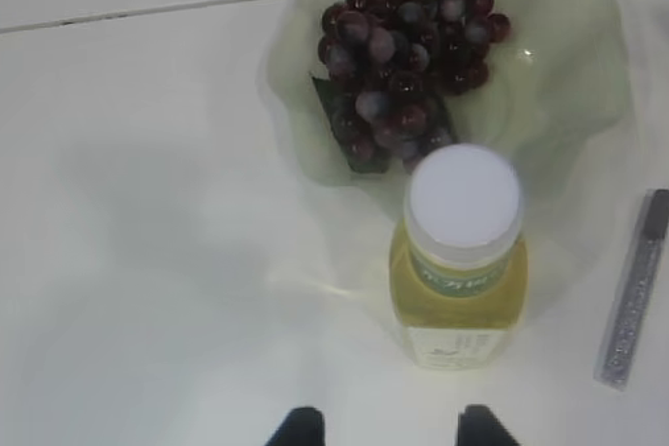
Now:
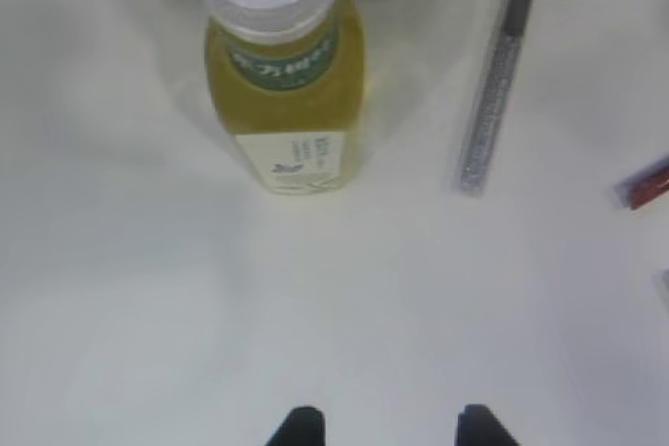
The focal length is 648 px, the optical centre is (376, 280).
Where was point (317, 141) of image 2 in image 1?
[479, 336]
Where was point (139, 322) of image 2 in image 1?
out of view
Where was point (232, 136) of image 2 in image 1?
[405, 327]
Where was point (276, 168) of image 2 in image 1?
[434, 351]
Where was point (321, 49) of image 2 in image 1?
[497, 270]
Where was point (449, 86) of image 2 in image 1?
[592, 281]
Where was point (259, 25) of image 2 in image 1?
[454, 257]
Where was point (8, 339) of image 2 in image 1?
out of view
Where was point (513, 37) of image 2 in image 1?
[654, 240]
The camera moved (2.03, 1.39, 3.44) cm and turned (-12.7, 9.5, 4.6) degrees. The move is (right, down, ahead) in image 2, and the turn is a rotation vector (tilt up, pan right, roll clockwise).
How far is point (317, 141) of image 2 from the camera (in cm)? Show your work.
In image 1: (479, 336)
Lens distortion: small
Corrected for the turn = (479, 336) rotated by (12.7, -9.5, -4.6) degrees = (369, 188)
Parallax in x = 369 - 317 = 52 px
Pixels from centre = 369 - 376 = -7 px
Depth = (focal length * move right - pixels from centre * move ahead) / parallax = (648 * 2.03 - (-7) * 3.44) / 52 = (1315.44 - (-24.08)) / 52 = 1339.52 / 52 = 25.8 cm
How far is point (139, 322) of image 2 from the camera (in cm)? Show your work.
In image 1: out of view, so can't triangulate
Estimated depth ~ 36.7 cm
